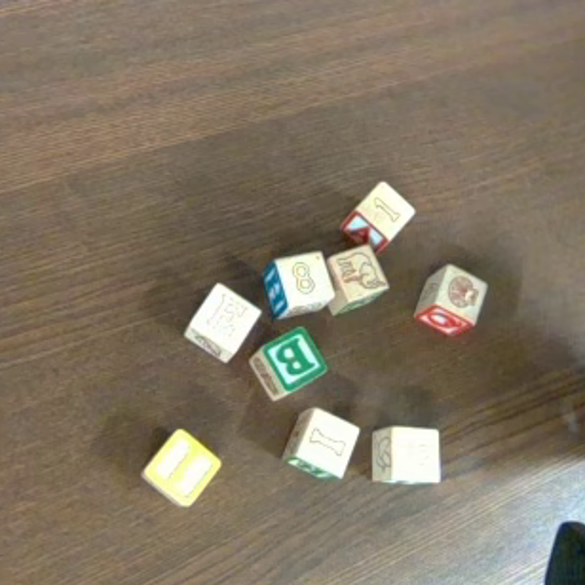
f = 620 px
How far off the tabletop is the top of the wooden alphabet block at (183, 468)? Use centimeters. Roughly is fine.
3 cm.
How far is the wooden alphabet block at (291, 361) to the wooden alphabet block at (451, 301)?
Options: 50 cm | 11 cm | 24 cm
11 cm
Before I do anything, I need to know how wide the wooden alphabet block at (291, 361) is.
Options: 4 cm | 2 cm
4 cm
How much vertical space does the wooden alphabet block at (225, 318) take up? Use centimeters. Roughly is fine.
3 cm.
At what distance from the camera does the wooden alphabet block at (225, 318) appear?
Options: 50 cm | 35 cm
35 cm
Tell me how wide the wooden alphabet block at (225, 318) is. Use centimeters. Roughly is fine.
3 cm.
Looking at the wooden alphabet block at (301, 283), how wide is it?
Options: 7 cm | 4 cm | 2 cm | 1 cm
4 cm
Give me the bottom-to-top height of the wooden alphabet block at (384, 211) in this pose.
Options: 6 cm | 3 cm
3 cm
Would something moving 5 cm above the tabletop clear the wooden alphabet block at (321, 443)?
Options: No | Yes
Yes
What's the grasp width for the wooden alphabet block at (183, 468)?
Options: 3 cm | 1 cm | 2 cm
3 cm
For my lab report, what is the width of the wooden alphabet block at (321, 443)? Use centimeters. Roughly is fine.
3 cm.
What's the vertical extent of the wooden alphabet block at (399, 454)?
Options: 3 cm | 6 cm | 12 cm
3 cm
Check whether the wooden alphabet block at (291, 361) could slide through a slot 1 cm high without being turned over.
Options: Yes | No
No
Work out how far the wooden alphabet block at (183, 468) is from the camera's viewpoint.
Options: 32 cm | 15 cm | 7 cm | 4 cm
32 cm
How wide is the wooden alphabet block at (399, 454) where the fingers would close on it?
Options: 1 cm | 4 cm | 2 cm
4 cm
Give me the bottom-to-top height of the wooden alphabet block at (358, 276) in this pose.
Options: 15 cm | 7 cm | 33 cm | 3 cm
3 cm
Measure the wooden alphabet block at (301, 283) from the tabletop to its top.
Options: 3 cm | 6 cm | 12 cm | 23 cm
3 cm
